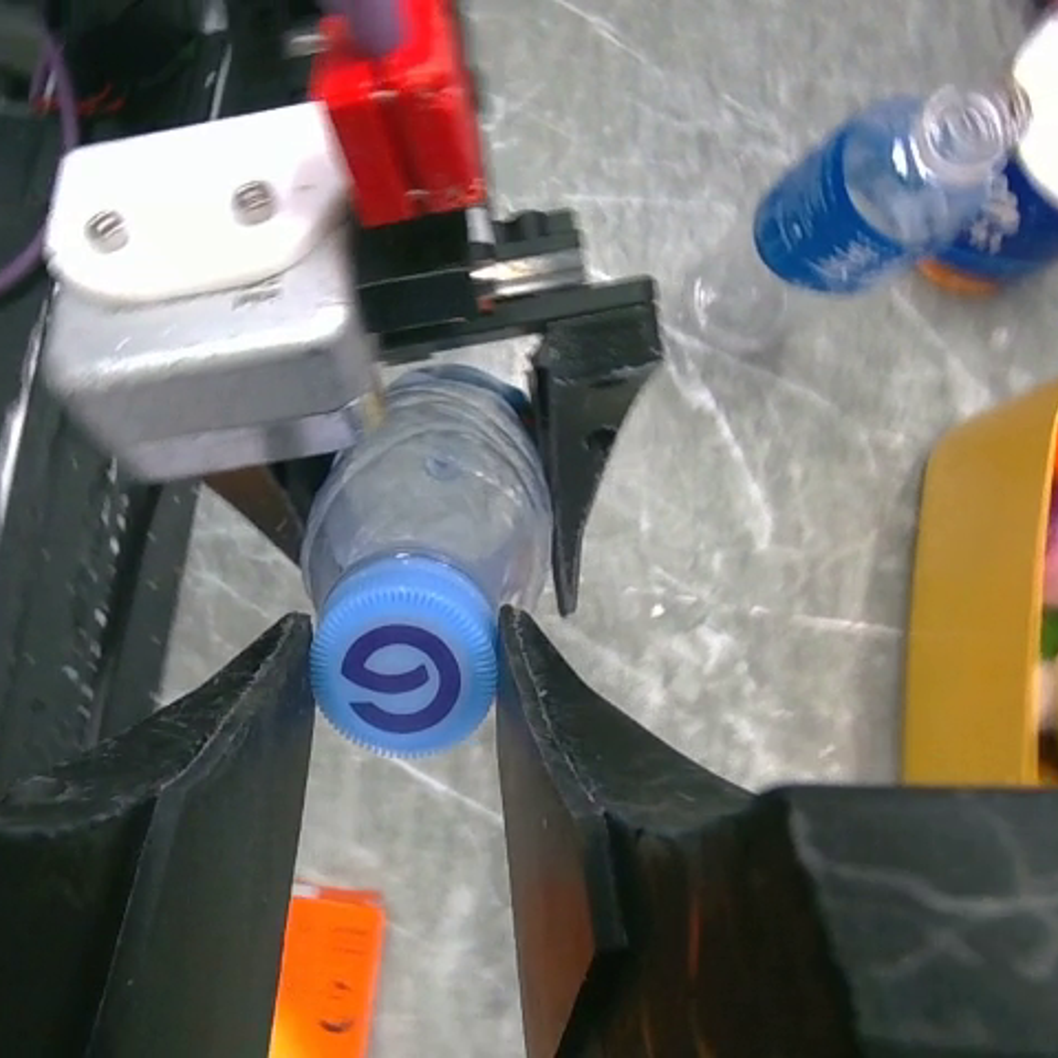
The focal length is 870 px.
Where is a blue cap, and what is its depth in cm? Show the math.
Pixel: (404, 671)
Opposite edges: (404, 558), (404, 754)
Span in pixels = 754 - 558 = 196 px
Physical span ≈ 3.3 cm
Distance = focal length · physical span / span in pixels = 870 · 3.3 / 196 = 14.6 cm
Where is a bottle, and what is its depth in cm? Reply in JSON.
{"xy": [433, 516], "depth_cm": 17.1}
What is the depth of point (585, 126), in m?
0.492
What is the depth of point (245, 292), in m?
0.109
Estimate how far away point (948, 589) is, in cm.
43.3
